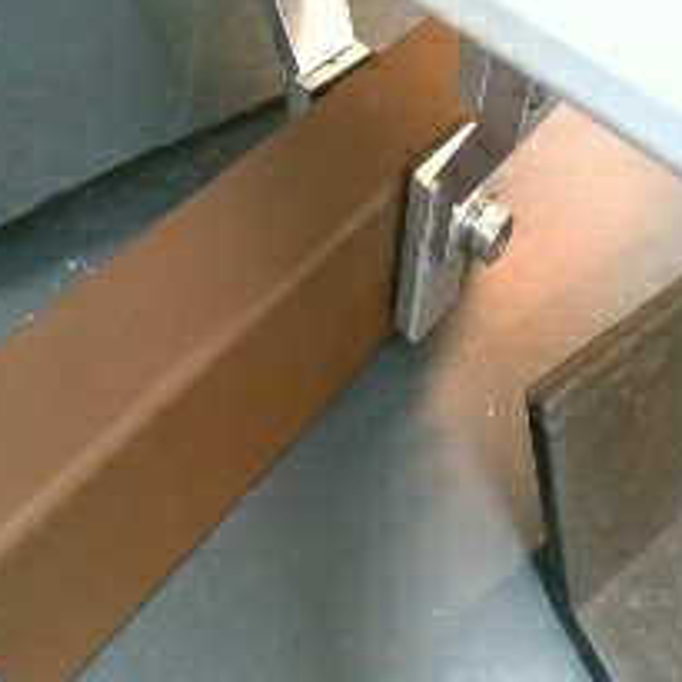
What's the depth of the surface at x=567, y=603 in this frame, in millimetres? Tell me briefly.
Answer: 114 mm.
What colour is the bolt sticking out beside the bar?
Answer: The bolt is silver.
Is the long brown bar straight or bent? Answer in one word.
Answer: Straight
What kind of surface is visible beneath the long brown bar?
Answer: A smooth grey surface
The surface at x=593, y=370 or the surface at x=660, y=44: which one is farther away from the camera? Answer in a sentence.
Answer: The surface at x=593, y=370 is the more distant one.
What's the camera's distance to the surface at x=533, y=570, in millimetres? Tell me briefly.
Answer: Roughly 124 mm.
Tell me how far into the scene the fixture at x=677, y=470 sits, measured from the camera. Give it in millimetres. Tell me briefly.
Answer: Approximately 120 mm.
